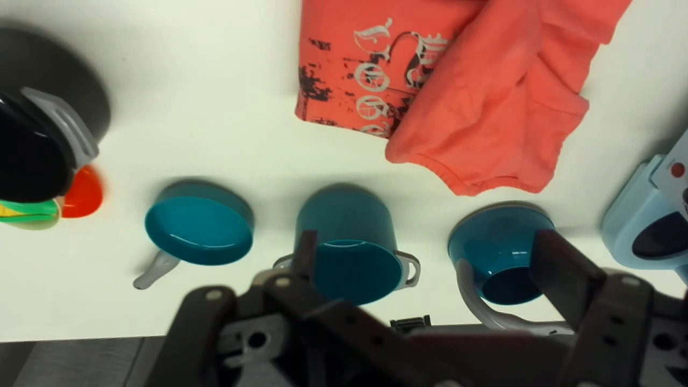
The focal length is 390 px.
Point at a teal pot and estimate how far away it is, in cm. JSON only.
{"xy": [347, 220], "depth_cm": 38.5}
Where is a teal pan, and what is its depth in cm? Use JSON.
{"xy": [199, 223], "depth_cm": 45.3}
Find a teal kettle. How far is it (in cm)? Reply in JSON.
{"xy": [494, 242], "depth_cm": 43.2}
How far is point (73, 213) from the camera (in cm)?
41.8
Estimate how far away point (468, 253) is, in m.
0.45
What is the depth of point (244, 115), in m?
0.36
